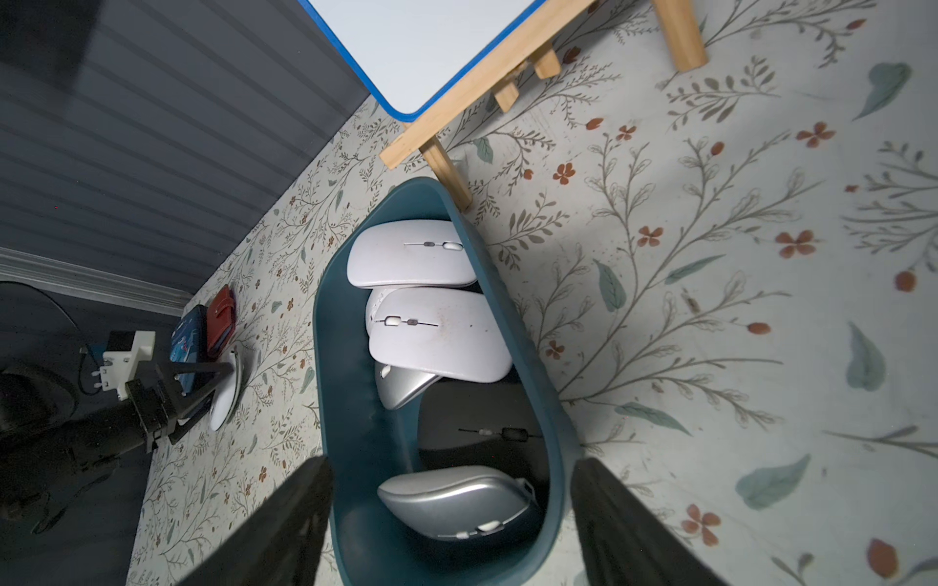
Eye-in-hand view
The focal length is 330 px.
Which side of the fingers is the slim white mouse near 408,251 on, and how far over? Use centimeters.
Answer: 3.8 cm left, approximately.
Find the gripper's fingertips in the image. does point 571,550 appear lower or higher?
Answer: In the image, point 571,550 appears lower than the gripper's fingertips.
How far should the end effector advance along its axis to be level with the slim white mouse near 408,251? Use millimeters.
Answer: 180 mm in the pointing direction.
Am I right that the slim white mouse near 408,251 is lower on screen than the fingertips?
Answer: No.
